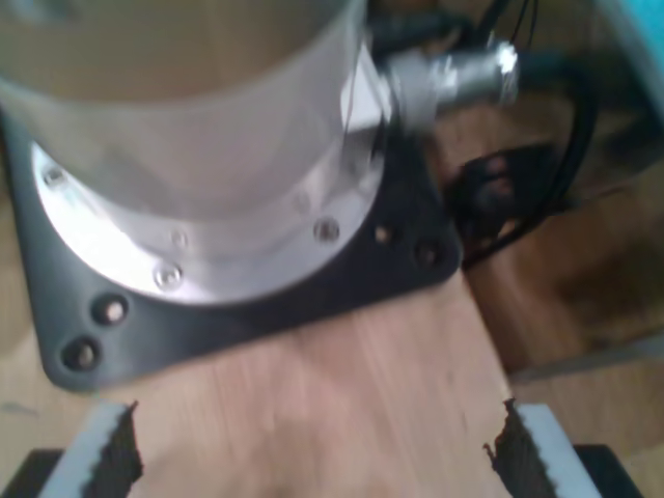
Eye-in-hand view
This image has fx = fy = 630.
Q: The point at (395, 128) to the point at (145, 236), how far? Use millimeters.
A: 86
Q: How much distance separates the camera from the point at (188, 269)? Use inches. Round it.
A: 8
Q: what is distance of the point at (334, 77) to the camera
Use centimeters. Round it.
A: 14
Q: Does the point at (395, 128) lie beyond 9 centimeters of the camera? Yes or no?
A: yes
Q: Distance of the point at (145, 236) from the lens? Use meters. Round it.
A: 0.20
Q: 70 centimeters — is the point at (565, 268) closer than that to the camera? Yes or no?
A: no
